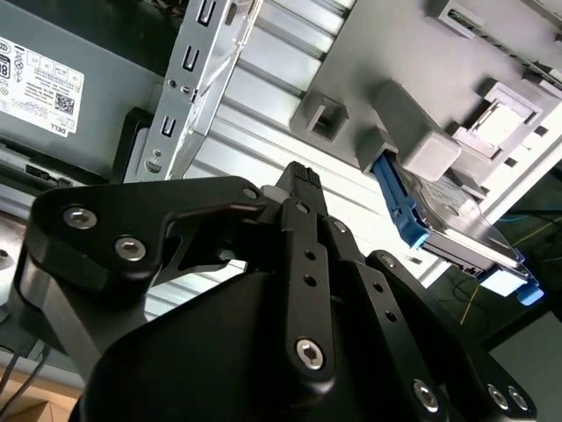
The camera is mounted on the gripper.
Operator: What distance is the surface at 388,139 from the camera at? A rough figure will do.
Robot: Somewhere near 33 cm.
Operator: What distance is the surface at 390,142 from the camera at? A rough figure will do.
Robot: Somewhere near 32 cm.
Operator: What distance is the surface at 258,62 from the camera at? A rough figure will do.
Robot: Somewhere near 33 cm.
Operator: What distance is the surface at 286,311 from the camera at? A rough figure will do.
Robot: Somewhere near 7 cm.
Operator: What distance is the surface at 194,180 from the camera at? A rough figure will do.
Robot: Somewhere near 10 cm.
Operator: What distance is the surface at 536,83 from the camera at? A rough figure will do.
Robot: Somewhere near 30 cm.
